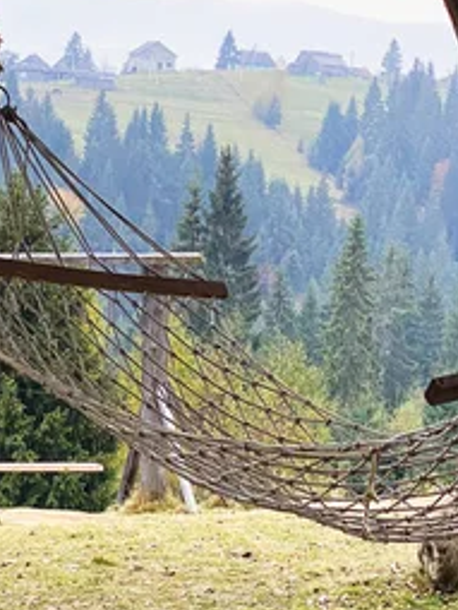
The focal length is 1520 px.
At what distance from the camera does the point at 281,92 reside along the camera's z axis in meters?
52.2

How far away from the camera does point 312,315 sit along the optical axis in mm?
28299

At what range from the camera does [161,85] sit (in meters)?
52.2

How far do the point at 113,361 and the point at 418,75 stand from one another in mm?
45704

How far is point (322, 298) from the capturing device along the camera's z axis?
3826 cm

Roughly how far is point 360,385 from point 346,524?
2263 centimetres

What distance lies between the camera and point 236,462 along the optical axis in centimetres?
269

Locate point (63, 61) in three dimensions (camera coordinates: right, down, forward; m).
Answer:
(-5.96, -8.78, 54.91)

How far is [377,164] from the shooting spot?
4575cm

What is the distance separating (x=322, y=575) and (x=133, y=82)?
48.1 m

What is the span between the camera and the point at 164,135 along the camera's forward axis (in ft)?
150

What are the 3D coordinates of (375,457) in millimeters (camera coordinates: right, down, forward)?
(244, 253, 2532)

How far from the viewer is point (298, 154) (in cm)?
4889

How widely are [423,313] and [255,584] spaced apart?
23714 mm

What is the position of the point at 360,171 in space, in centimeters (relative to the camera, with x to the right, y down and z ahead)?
(401, -405, 4604)

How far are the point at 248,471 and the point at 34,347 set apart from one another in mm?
567

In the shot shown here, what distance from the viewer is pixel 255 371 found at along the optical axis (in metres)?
3.04
